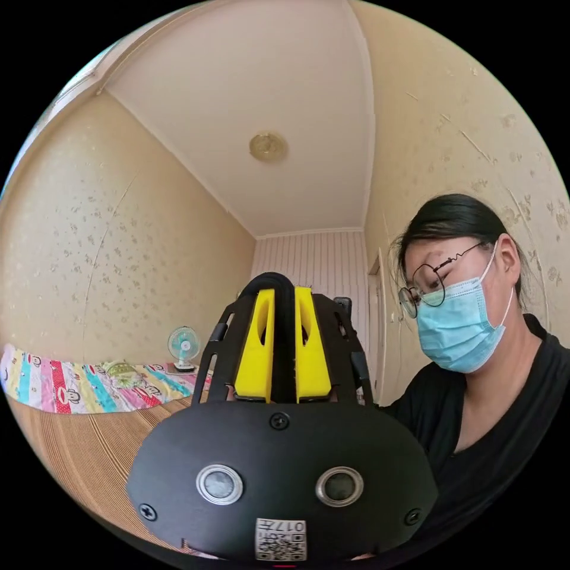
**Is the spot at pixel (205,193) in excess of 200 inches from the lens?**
No

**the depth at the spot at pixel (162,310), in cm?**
Approximately 178.9 centimetres.

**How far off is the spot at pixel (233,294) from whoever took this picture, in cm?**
Roughly 326.2 centimetres from the viewpoint.

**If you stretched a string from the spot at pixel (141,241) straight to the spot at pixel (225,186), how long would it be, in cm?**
Best guess: 168.4 centimetres.

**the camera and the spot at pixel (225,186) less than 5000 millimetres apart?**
Yes

